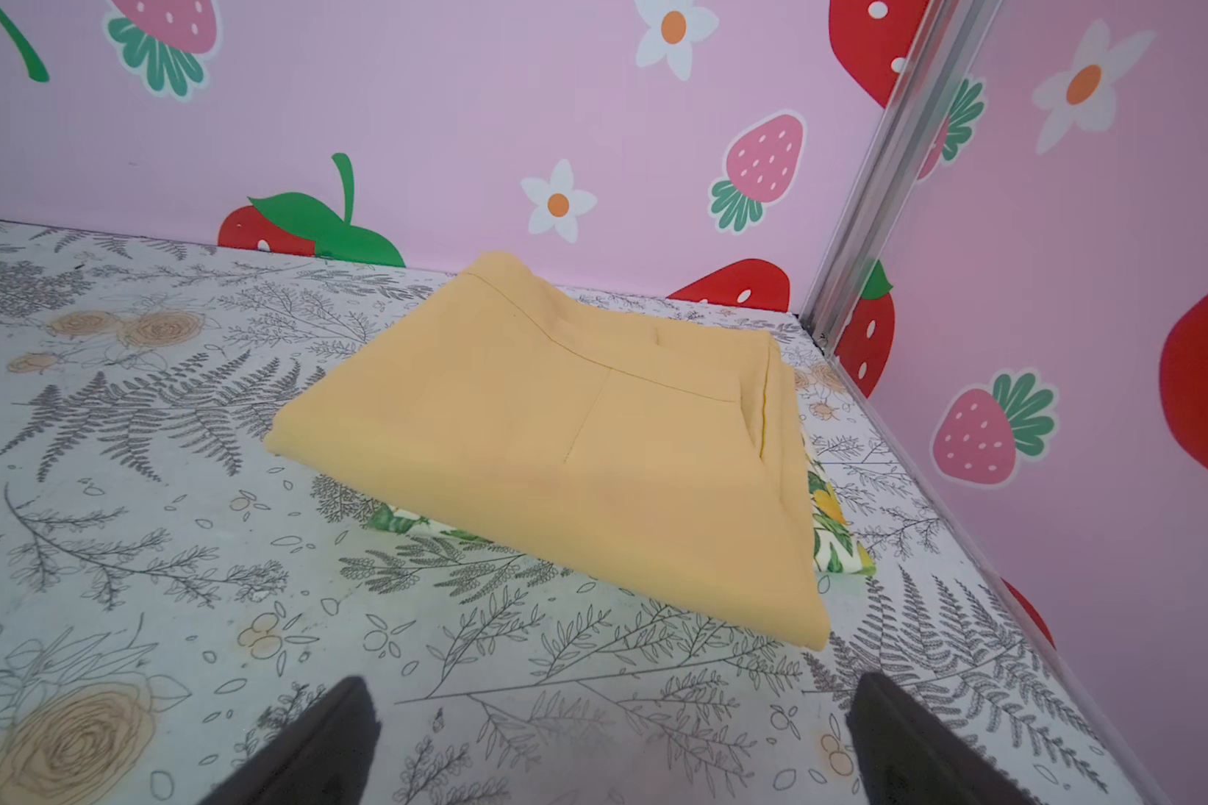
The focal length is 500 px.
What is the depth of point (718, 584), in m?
0.192
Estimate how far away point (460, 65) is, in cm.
36.8
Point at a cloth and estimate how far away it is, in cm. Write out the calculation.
Pixel: (595, 437)
Edge pixels: (355, 355), (808, 497)
Apparent size = sqrt((808 - 355)^2 + (497 - 355)^2) = 475 px
Real size ≈ 22.1 cm
Distance from the camera = focal length * real size / apparent size = 500 * 22.1 / 475 = 23.3 cm
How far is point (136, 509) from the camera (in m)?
0.215
